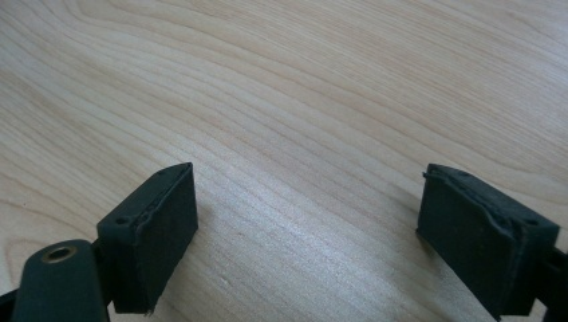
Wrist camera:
**Question:** Which one's further back, the spot at pixel (185, 192) or the spot at pixel (267, 59)?
**Answer:** It would be the spot at pixel (267, 59).

**Question:** Based on this photo, what's the distance between the spot at pixel (62, 201) and the spot at pixel (267, 59)? No need to be exact.
**Answer:** About 0.10 m apart.

**Question:** Tell me how far into the scene the spot at pixel (260, 215) sits, measured from the camera. No need to be exact.
**Answer:** Roughly 0.10 m.

**Question:** Estimate the real-world distance between the spot at pixel (225, 160) and the spot at pixel (185, 192). No need to be exact.
**Answer:** Around 0.03 m, point to point.

**Question:** So how far away from us is the spot at pixel (62, 201) in this picture? No need to be exact.
**Answer:** It's about 0.11 m away.

**Question:** Let me check the distance from the spot at pixel (260, 215) to the spot at pixel (470, 44). No need to be exact.
**Answer:** Estimated: 0.14 m.

**Question:** How far off is the spot at pixel (225, 160) from whoever took this picture? No need to be exact.
**Answer:** 0.12 m or so.

